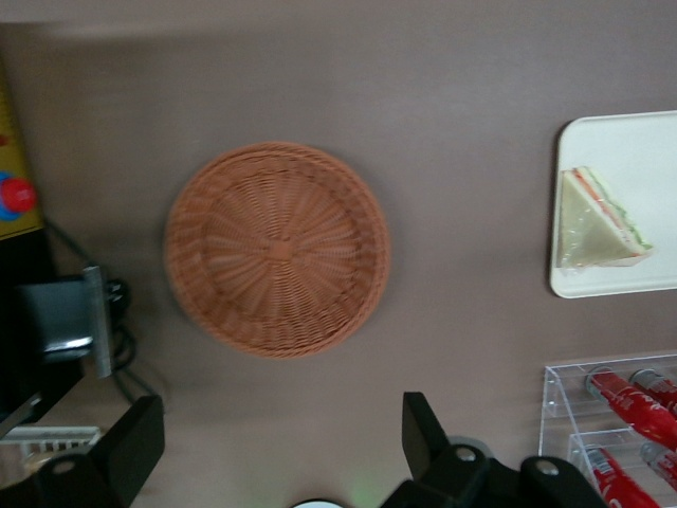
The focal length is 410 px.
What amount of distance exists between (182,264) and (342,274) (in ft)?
0.720

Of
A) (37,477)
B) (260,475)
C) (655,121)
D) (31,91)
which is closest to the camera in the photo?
(37,477)

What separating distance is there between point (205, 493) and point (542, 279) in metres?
0.663

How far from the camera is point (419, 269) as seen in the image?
616 mm

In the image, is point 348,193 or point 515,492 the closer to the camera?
point 515,492

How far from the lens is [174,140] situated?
1.799 ft

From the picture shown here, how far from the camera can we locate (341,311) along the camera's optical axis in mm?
592

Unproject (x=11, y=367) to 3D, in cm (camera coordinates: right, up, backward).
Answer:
(-38.8, -12.7, -47.9)

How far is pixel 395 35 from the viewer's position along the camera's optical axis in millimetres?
529

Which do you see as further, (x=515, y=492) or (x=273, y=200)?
(x=273, y=200)

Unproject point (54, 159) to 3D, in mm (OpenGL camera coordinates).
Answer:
(-385, 134, -547)

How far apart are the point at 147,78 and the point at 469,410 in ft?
2.268

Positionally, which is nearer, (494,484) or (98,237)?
(494,484)

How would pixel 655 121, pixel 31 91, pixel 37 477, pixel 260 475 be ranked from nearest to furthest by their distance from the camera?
pixel 37 477 → pixel 31 91 → pixel 655 121 → pixel 260 475

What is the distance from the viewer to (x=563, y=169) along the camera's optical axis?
1.920 feet

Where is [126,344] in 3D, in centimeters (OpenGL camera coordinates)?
(-32.4, -12.8, -61.5)

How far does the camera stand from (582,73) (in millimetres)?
554

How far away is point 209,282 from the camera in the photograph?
583 millimetres

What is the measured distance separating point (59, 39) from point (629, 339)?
36.64 inches

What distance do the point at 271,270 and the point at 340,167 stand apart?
0.180 meters

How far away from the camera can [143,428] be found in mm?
127

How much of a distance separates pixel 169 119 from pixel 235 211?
0.147 meters

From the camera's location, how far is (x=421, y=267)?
61.5 cm
